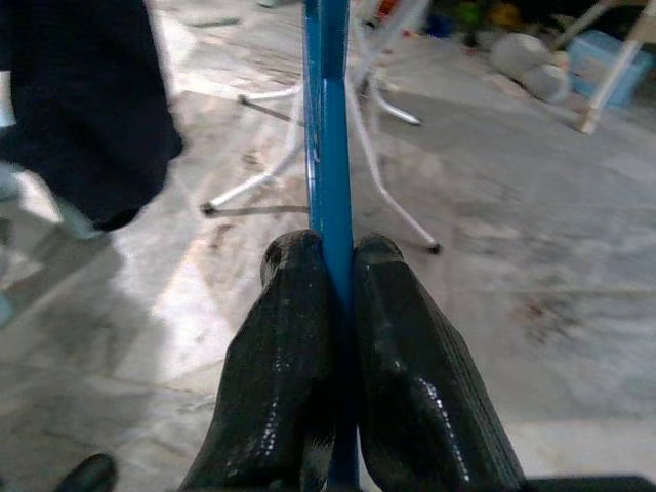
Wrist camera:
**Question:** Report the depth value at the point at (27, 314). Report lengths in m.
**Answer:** I'd estimate 0.858 m.

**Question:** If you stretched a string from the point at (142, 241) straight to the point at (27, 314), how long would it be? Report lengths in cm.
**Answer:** My estimate is 27.1 cm.

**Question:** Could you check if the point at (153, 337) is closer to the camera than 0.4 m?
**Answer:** No

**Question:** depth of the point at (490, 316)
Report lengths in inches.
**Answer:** The depth is 38.4 in.

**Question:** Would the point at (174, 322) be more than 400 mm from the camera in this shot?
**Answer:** Yes

